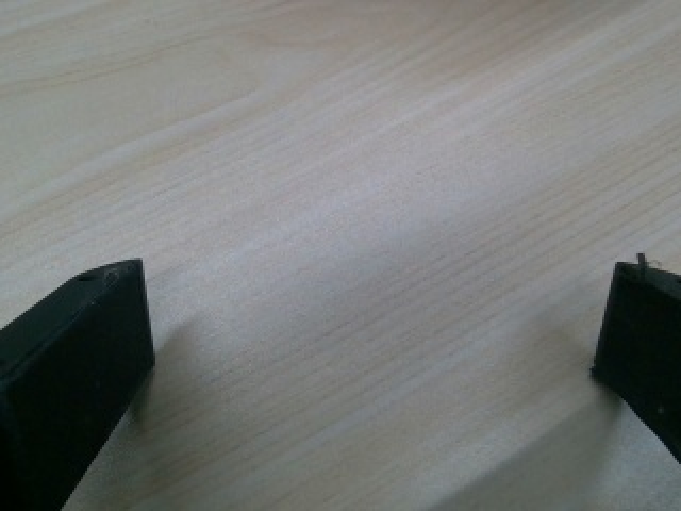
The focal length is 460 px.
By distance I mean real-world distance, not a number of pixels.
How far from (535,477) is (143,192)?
109mm

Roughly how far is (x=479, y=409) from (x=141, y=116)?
11.4 centimetres

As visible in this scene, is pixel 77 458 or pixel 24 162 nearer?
pixel 77 458

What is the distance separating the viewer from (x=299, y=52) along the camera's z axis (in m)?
0.138

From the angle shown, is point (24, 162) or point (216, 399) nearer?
point (216, 399)

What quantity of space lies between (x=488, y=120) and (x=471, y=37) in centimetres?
3.3

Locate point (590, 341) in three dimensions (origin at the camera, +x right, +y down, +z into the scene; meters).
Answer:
(0.054, 0.019, 0.100)

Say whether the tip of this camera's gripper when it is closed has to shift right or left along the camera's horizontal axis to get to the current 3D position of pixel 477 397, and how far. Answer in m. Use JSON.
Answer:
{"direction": "right", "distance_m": 0.021}

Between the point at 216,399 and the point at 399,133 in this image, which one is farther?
the point at 399,133

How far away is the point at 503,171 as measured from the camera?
0.390 ft

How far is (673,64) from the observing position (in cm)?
13.6

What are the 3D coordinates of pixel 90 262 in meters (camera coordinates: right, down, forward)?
(-0.059, 0.002, 0.108)

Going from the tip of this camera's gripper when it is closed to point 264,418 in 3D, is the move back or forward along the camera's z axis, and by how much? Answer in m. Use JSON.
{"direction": "back", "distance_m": 0.021}

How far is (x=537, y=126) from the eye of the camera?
12.6 centimetres

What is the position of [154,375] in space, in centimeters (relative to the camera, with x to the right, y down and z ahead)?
(-3.9, 2.5, 9.6)

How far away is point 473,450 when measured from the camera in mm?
90

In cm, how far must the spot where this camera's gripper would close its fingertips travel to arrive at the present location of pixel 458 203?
3.0

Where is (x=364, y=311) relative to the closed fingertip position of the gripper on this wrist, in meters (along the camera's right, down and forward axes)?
(-0.002, 0.005, -0.011)

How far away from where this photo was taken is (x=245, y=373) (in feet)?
0.317

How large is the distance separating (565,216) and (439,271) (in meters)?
0.035

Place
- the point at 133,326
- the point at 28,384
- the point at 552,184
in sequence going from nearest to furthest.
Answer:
the point at 28,384 < the point at 133,326 < the point at 552,184

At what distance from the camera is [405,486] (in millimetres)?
88

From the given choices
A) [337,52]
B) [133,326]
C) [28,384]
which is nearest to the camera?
[28,384]

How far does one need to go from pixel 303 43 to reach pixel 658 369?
0.401 feet

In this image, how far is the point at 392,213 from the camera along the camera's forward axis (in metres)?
0.113

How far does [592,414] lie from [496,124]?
0.075m

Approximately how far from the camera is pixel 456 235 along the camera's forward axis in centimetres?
11.1
